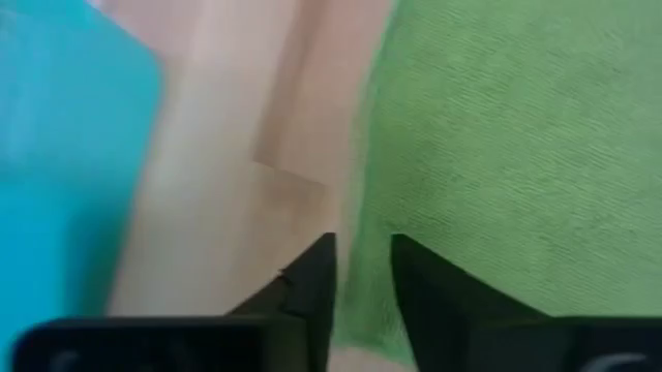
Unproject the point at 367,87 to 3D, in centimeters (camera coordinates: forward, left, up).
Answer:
(14.1, -1.4, 4.3)

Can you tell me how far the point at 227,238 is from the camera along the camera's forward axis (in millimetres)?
153

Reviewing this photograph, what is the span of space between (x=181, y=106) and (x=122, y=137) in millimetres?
28

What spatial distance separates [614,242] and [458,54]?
0.310 ft

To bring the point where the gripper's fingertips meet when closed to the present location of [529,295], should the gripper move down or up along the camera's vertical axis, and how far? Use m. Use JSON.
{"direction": "down", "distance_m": 0.023}

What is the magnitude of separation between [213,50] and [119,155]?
2.46 inches

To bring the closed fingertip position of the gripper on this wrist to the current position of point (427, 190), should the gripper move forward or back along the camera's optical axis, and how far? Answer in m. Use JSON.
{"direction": "forward", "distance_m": 0.028}

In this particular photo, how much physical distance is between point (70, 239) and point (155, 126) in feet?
0.20

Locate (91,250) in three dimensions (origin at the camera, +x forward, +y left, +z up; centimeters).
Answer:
(14.5, 10.6, -2.7)

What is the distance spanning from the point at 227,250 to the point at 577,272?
14.6 cm

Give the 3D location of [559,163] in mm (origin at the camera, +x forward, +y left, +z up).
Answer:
(129, -88, 10)

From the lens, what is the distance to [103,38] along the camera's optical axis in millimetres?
123

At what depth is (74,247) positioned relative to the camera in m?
0.14

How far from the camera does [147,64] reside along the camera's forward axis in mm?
148

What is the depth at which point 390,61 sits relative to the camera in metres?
0.14

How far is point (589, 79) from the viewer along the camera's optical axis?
0.13 m

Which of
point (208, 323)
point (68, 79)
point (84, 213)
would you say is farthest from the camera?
point (84, 213)

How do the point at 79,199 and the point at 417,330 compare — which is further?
the point at 79,199

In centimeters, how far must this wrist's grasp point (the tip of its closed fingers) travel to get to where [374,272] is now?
3.7

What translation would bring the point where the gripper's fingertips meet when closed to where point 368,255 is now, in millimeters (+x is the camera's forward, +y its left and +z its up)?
(33, -5, -9)

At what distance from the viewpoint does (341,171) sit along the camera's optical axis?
0.14 metres

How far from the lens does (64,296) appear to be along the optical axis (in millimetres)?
139

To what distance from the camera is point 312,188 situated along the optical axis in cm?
14.6

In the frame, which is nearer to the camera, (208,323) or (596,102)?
(208,323)

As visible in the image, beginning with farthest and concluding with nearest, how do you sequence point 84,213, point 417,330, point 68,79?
point 84,213 > point 68,79 > point 417,330

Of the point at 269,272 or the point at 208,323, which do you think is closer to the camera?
the point at 208,323

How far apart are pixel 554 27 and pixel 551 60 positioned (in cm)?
1.3
